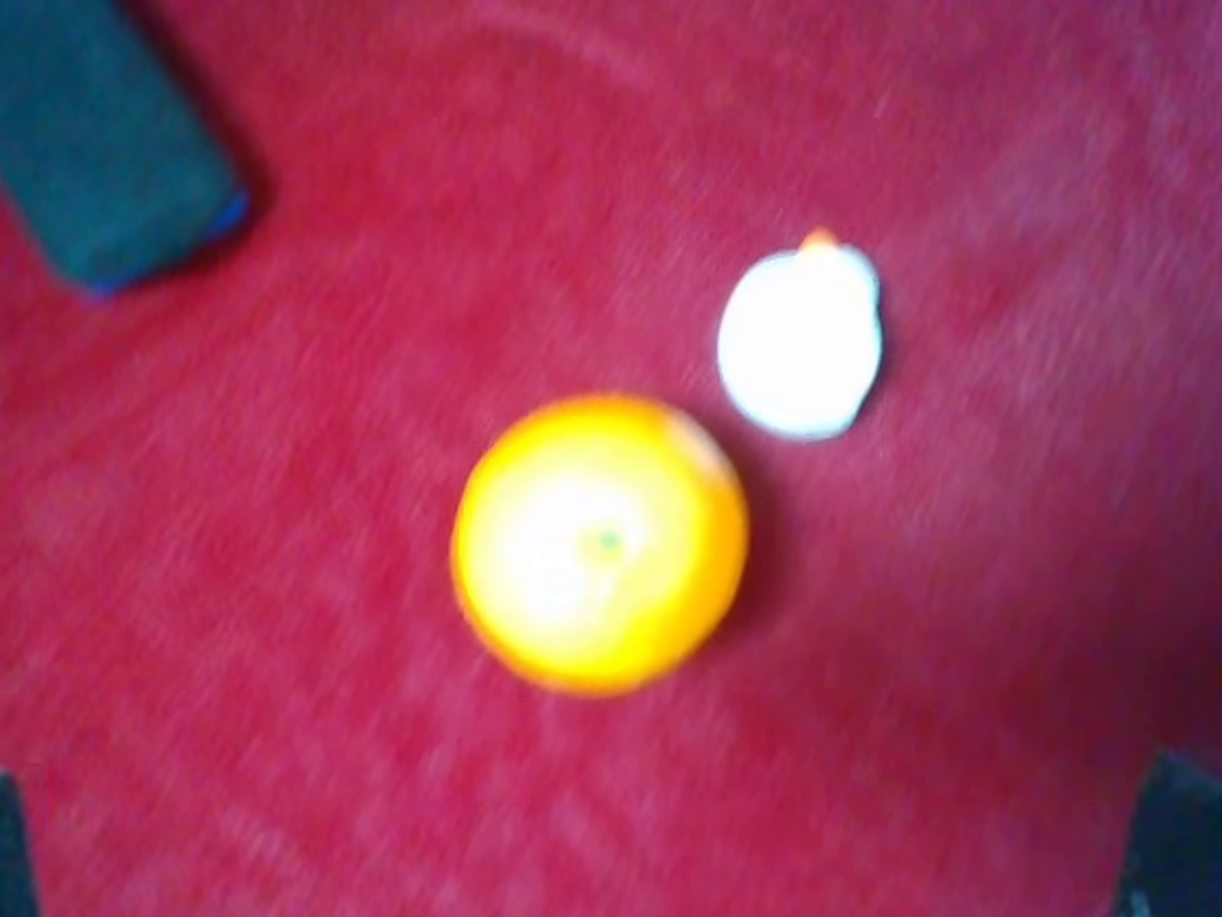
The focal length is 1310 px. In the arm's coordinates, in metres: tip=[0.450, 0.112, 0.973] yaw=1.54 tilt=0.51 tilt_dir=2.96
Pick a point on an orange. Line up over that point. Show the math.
Orange: pixel (599, 545)
Spot straight below the gripper: (477, 725)
Error right in the picture ≈ 0.026 m
Error up in the picture ≈ 0.044 m
Picture right, in the arm's axes = (cos(yaw), sin(yaw)) = (cos(1.54), sin(1.54)) = (0.031, 1.000)
Picture up, in the arm's axes = (-sin(yaw), cos(yaw)) = (-1.000, 0.031)
Move = error right · picture right + error up · picture up = 0.026 · (0.031, 1.000) + 0.044 · (-1.000, 0.031) = (-0.043, 0.027) m
New position = tip + move = (0.450, 0.112) + (-0.043, 0.027) = (0.407, 0.139) m
Length of the move = √((-0.043)² + 0.027²) = 0.051 m
Lined up already (within 0.02 m)? 0.051 ≥ 0.02, so no
